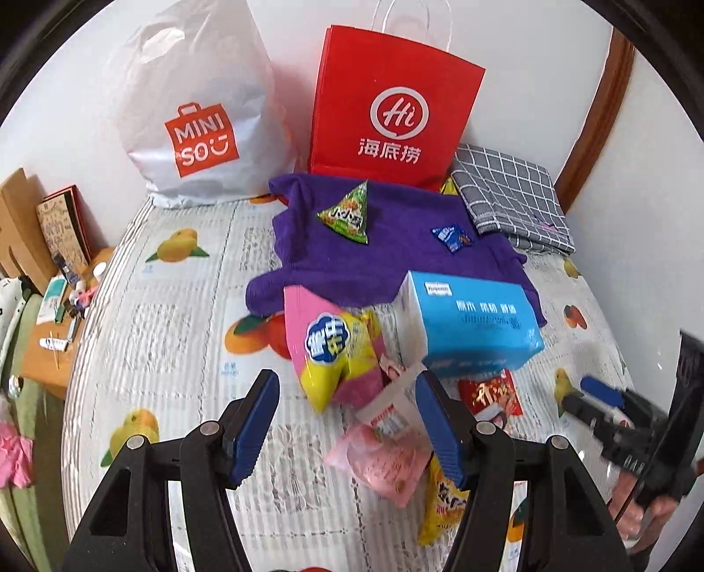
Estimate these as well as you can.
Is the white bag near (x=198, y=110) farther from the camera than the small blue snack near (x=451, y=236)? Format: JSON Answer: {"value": false}
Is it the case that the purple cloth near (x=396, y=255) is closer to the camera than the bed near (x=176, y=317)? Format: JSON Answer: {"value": false}
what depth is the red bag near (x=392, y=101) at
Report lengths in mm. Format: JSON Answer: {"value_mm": 286}
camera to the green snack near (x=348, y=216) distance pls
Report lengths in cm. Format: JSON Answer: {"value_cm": 31.9}
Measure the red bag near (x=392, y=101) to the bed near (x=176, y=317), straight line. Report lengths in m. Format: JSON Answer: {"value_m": 0.375}
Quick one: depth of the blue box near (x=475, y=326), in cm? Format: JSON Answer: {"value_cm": 22.5}
